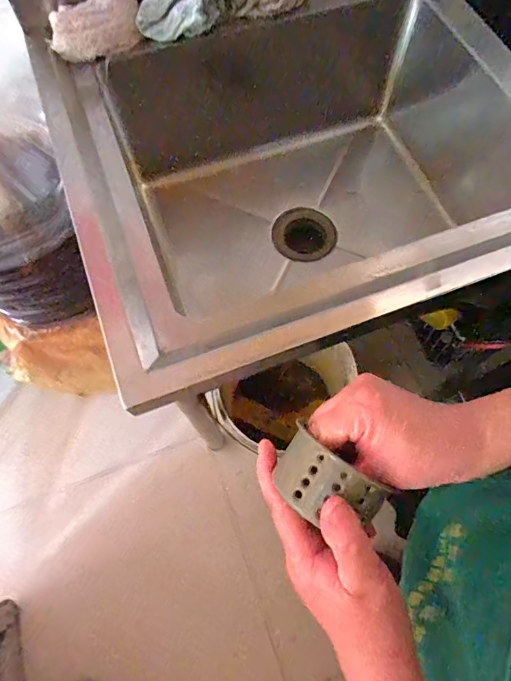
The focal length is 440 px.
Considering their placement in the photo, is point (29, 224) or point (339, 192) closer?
point (29, 224)

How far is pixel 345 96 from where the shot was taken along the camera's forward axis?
31.88 inches

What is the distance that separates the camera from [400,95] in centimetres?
77.1

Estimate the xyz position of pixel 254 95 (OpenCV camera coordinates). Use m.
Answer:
(-0.001, -0.420, 0.737)

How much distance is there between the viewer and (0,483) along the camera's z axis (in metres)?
1.177

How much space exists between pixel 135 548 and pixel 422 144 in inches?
44.74

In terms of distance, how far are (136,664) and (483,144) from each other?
1.237 m

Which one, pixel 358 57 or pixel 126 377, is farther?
pixel 358 57

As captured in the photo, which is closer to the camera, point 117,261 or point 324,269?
point 117,261

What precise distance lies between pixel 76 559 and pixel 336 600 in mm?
1051

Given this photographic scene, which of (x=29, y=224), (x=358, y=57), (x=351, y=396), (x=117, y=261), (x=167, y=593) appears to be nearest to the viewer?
(x=351, y=396)

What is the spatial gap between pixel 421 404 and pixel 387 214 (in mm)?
638

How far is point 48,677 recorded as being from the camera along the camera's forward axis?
955 mm

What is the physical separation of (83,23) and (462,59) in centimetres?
55.2

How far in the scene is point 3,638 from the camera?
95.6 cm

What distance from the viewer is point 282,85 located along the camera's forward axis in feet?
2.421

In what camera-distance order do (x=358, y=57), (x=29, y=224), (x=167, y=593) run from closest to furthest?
(x=29, y=224), (x=358, y=57), (x=167, y=593)

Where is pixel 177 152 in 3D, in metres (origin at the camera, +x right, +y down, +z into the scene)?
(-0.140, -0.339, 0.783)

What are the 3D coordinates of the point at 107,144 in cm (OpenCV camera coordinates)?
(-17.7, -23.5, 52.4)

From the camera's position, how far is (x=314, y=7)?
26.45 inches

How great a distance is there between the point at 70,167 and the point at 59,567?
0.977m

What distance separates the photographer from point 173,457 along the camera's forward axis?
1.256m

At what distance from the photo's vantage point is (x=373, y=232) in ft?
2.803
